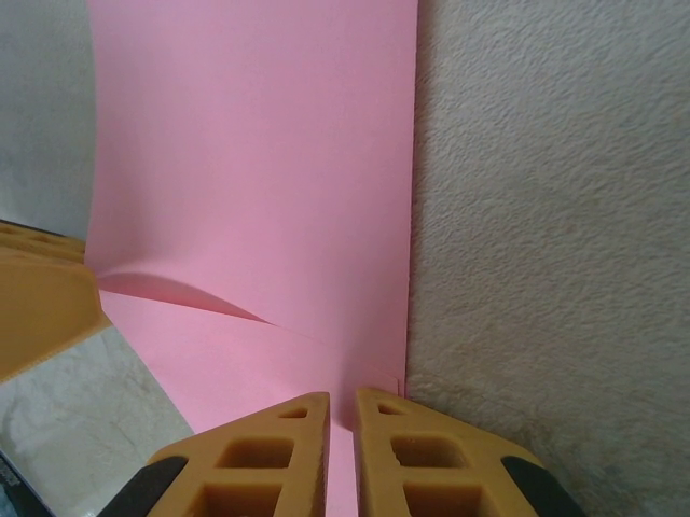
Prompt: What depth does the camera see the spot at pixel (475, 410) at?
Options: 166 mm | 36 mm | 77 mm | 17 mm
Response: 77 mm

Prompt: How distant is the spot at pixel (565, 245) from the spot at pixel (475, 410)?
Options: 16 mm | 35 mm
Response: 35 mm

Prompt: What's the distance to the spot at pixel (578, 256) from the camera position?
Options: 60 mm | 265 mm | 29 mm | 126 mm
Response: 60 mm

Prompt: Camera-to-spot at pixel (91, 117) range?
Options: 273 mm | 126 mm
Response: 126 mm

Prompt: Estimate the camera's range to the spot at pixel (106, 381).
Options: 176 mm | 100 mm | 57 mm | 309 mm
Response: 176 mm

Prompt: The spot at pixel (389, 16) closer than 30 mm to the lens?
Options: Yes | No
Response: No

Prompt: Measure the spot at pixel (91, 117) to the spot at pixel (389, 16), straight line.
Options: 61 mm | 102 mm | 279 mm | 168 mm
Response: 102 mm

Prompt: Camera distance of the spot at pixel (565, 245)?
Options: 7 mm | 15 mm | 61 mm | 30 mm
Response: 61 mm

